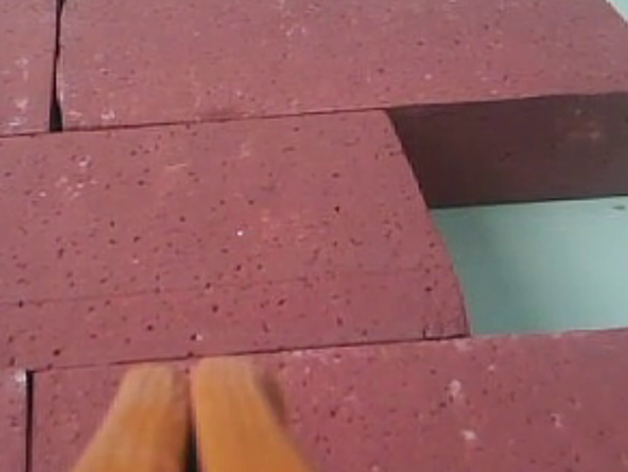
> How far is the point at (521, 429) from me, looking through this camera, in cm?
About 28.1 centimetres.
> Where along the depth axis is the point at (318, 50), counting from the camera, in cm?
43.1 centimetres.
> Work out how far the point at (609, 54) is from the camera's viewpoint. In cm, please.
Somewhere near 43.1 centimetres.
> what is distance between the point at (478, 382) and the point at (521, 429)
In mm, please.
I'd say 17 millimetres.
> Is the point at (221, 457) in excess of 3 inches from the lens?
Yes.
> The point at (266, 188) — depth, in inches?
It's about 14.1 inches away.
